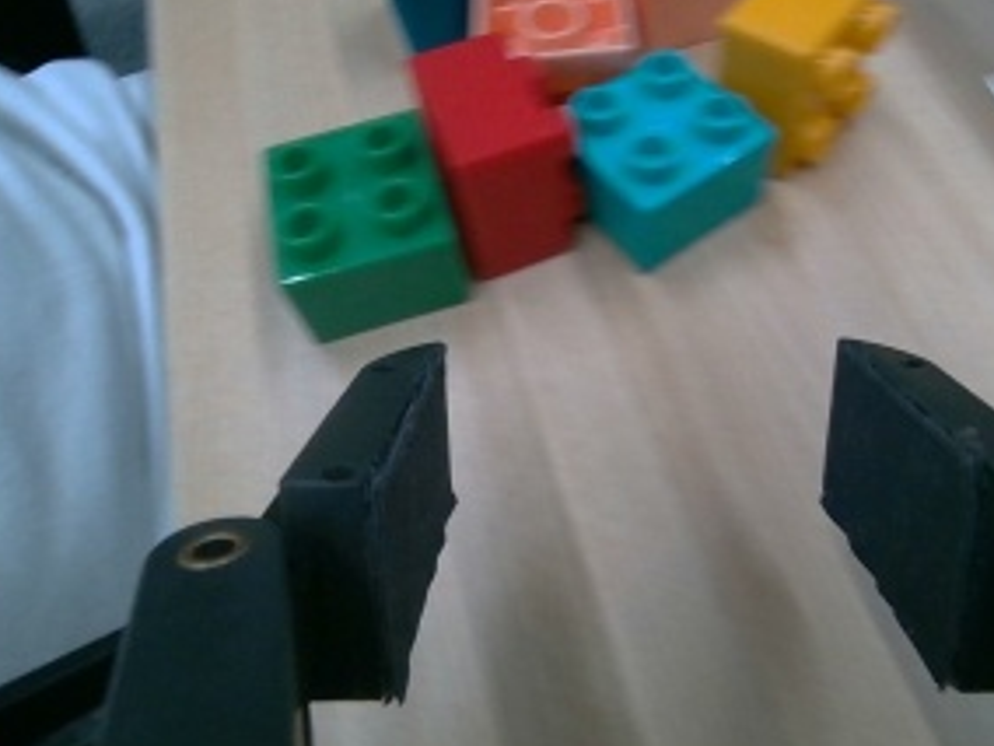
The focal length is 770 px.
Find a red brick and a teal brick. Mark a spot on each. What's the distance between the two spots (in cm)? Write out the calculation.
Red brick: pixel (495, 152), depth ≈ 12.7 cm
Teal brick: pixel (670, 152), depth ≈ 13.7 cm
Offset in the image plane ≈ 3.0 cm
Depth offset = 13.7 - 12.7 = 1.0 cm
Distance = sqrt(offset in the image plane^2 + depth offset^2) = sqrt(3.0^2 + 1.0^2) = 3.2 cm
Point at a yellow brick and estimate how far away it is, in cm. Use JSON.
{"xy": [806, 54], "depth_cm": 13.4}
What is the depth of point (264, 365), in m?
0.15
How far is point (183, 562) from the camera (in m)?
0.06
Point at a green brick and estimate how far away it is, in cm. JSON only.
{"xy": [365, 218], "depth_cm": 13.7}
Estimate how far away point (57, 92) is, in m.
0.28
